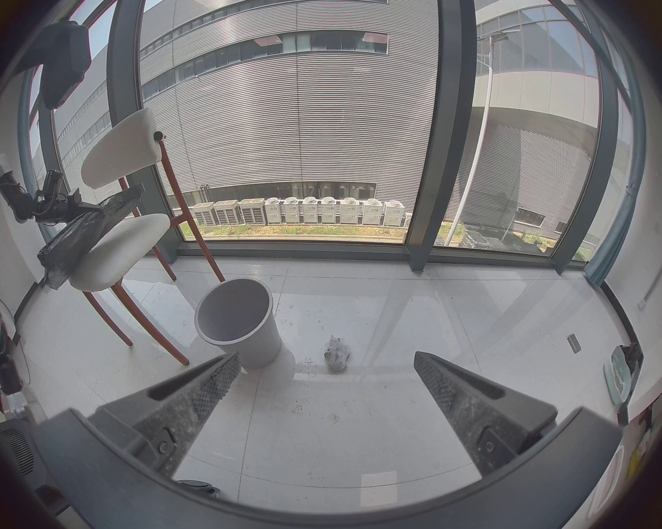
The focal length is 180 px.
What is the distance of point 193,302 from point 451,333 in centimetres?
113.7

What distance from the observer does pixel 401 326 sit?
2.212 feet

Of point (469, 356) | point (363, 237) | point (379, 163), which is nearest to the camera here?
point (469, 356)

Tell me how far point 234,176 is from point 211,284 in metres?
0.544

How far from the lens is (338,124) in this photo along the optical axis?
2.118 ft

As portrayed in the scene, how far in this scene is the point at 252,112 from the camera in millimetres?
603

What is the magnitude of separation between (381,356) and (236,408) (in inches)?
19.86

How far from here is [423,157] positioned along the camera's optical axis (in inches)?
27.87

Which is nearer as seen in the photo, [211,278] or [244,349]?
[244,349]

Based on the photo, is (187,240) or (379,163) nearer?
(379,163)

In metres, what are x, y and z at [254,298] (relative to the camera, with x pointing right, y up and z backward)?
(-0.246, -0.110, -0.559)

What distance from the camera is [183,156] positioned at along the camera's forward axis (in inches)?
27.28

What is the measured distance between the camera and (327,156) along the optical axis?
735mm

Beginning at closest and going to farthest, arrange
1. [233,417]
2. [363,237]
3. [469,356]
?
[233,417] → [469,356] → [363,237]

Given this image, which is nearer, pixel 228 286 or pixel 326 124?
pixel 228 286

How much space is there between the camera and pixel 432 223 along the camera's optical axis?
0.741m

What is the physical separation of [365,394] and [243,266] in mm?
814

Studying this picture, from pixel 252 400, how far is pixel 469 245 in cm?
131.4

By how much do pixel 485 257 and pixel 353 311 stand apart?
3.019ft

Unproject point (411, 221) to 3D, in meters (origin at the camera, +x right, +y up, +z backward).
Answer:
(0.420, 0.222, -0.906)

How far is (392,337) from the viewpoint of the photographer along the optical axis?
640mm

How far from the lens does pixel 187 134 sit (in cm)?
62.8

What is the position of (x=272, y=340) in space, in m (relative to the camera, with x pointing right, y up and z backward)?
(-0.171, -0.223, -0.505)
